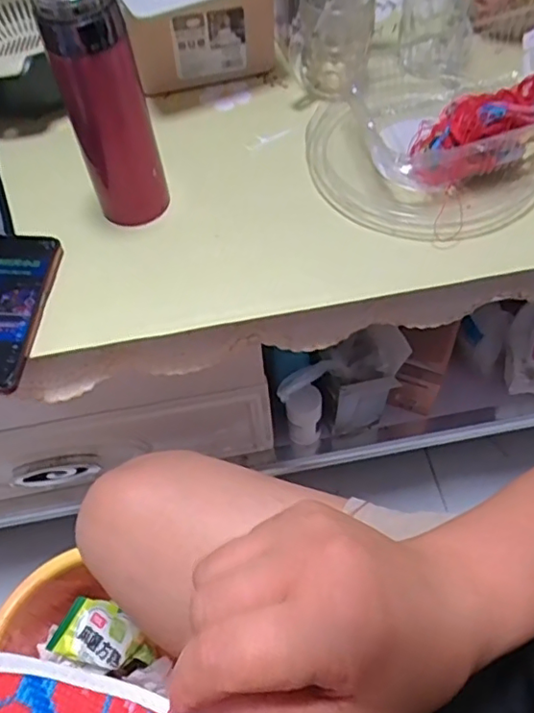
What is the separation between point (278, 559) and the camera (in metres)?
0.195

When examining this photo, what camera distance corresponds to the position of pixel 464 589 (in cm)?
22.1

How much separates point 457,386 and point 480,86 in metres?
0.394

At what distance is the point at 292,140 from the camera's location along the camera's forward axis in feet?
1.990

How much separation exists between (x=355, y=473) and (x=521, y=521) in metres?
0.651

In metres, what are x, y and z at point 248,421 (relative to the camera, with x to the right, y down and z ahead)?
(-0.024, 0.083, 0.728)

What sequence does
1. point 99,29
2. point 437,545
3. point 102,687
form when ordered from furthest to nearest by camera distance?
1. point 99,29
2. point 437,545
3. point 102,687

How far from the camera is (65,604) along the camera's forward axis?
2.160 ft

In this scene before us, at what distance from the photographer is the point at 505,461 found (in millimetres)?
949

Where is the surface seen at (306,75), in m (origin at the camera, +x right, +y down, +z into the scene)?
(0.043, -0.301, 0.651)

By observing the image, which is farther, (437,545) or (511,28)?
(511,28)

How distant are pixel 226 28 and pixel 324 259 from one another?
293mm

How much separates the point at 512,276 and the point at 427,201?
0.109 m

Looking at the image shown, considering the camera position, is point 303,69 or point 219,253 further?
point 303,69

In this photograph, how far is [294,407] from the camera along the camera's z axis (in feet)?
2.490

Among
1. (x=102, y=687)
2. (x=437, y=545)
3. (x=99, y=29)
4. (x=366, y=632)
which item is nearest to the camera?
(x=366, y=632)

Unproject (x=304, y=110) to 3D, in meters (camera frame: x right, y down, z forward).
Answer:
(0.040, -0.259, 0.638)

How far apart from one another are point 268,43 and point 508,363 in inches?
20.59

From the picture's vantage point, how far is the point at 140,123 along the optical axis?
50.9cm

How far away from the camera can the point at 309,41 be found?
61.6 cm

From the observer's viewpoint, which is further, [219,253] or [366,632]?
[219,253]

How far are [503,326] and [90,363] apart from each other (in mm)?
598

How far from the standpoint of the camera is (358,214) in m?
0.558
